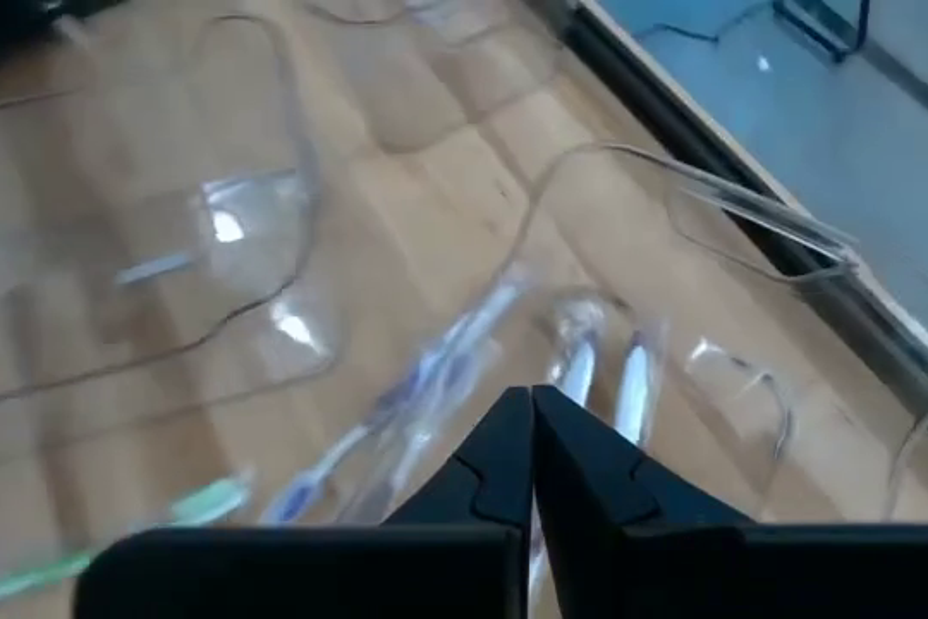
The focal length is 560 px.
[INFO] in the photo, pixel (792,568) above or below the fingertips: below
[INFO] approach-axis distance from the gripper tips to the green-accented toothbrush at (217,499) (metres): 0.13
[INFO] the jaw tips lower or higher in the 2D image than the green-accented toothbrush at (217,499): higher
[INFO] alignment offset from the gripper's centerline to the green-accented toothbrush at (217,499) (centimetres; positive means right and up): -14, -13
